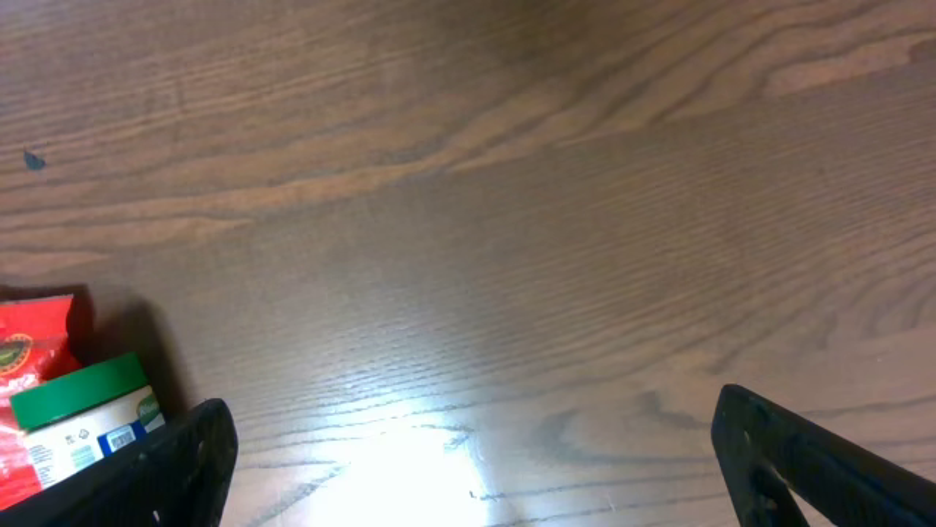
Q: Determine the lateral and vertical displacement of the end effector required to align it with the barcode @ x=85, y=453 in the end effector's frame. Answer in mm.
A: Left 218 mm and down 141 mm
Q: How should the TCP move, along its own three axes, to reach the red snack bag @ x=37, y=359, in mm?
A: Left 277 mm, down 112 mm and forward 176 mm
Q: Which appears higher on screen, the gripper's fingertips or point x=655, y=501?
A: The gripper's fingertips
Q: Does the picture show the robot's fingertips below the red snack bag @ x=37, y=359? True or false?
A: True
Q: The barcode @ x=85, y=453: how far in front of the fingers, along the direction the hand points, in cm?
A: Approximately 12.6 cm
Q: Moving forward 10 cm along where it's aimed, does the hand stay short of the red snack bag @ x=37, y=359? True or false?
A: True
